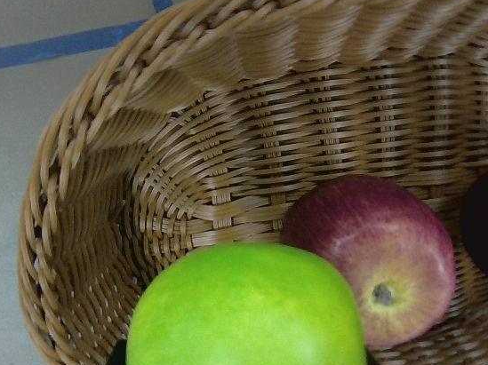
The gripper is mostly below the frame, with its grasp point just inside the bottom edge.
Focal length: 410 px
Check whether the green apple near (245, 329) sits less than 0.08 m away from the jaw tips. Yes
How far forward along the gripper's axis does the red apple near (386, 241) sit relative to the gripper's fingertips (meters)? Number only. 0.019
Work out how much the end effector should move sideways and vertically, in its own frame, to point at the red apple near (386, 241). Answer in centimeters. 6.4 to the right, 4.1 up
